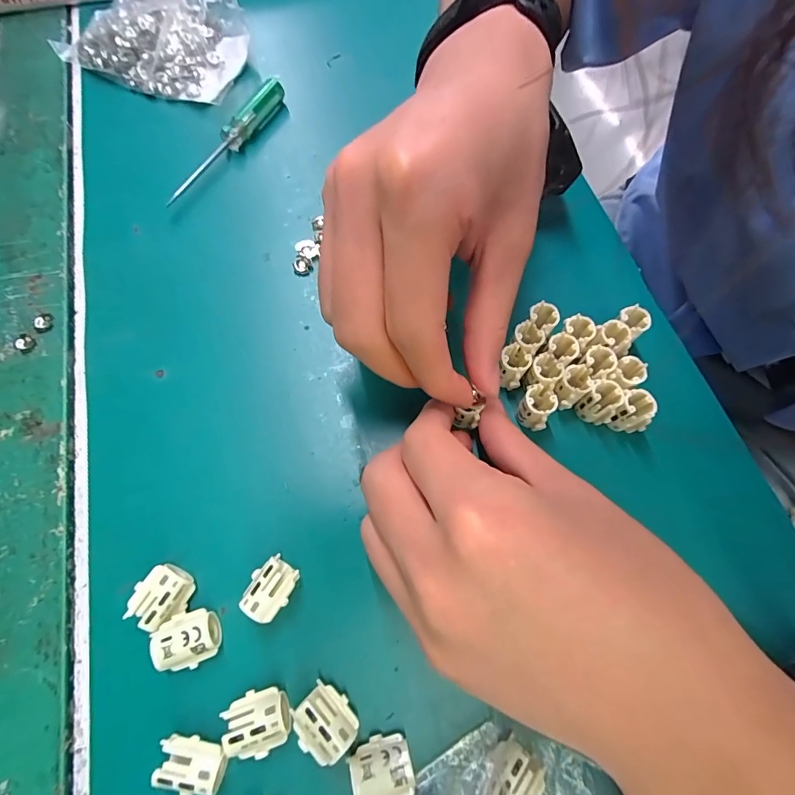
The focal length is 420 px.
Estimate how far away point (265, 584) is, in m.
0.167
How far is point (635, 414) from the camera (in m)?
0.192
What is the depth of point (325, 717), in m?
0.149
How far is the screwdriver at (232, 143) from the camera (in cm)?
26.6
